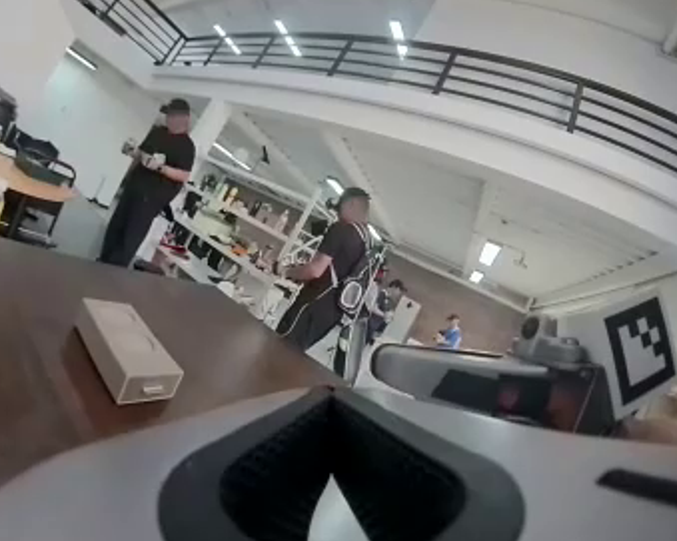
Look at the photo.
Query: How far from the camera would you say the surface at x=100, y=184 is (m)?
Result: Depth: 4.77 meters.
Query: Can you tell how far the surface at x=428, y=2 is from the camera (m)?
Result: Its depth is about 3.03 meters.
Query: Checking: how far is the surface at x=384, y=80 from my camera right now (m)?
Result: It's about 2.78 meters away.
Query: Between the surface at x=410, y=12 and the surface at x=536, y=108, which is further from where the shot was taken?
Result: The surface at x=410, y=12 is the farther one.
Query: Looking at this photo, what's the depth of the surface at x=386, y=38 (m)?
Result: Estimated at 2.84 meters.
